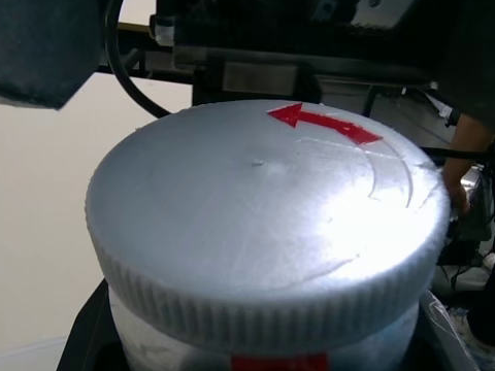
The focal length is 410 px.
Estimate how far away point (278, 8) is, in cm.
11.3
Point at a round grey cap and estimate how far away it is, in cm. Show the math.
Pixel: (258, 227)
Endpoints: (88, 227), (444, 227)
Span in the image = 444 - 88 = 356 px
True span ≈ 5.8 cm
Depth = focal length × true span / span in the image = 410 × 5.8 / 356 = 6.7 cm
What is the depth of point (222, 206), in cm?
6.8
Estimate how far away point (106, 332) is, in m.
0.08
